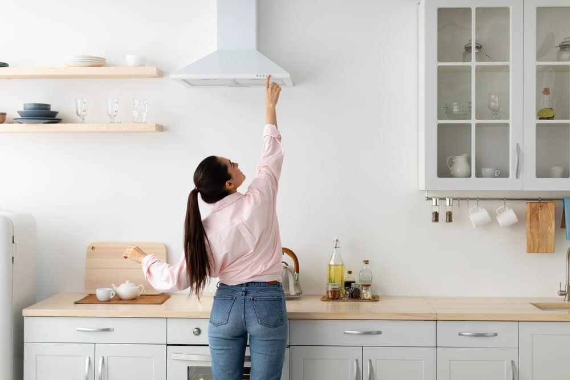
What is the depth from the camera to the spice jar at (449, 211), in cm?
307.0
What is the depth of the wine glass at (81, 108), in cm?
312.3
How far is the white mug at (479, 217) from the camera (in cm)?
305.5
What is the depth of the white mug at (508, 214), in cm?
304.1
